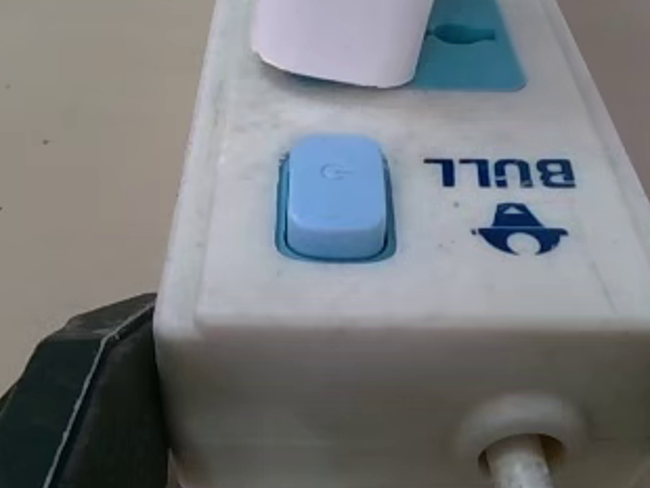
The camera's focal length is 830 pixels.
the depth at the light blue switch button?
Measured from the camera, the light blue switch button is 0.084 m away.
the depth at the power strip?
Measured from the camera, the power strip is 0.082 m away.
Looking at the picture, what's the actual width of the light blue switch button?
In reality, the light blue switch button is 0.010 m wide.
